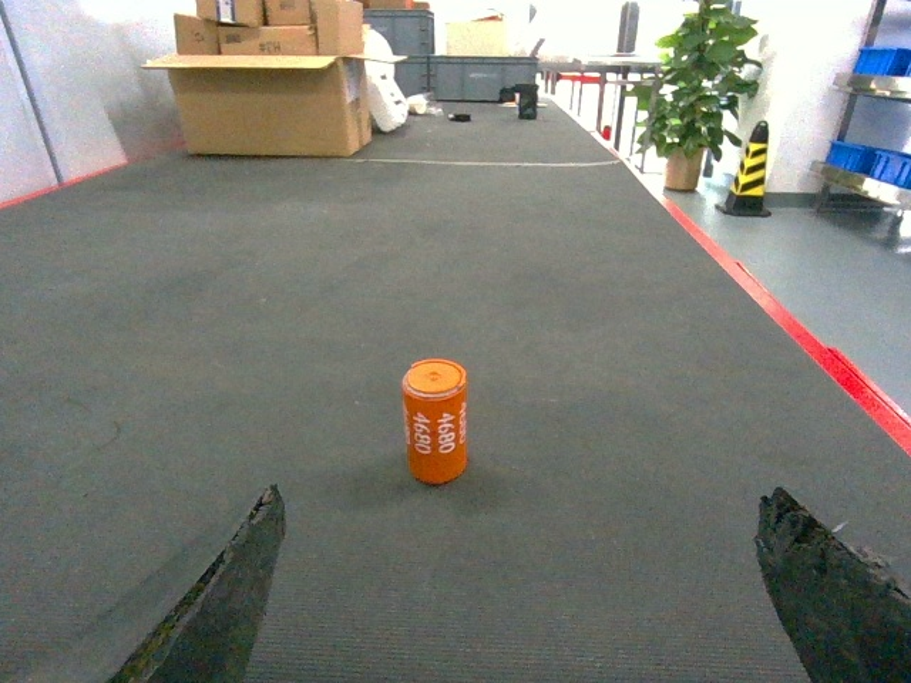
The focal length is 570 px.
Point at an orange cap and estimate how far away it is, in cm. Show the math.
Position in the image: (437, 421)
Edge pixels: (434, 359), (434, 484)
Apparent size = 484 - 359 = 125 px
Physical size ~ 8.9 cm
Distance = focal length * physical size / apparent size = 570 * 8.9 / 125 = 40.6 cm
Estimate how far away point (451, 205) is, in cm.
109.7
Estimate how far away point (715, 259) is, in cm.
84.0
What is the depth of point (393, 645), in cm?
30.6
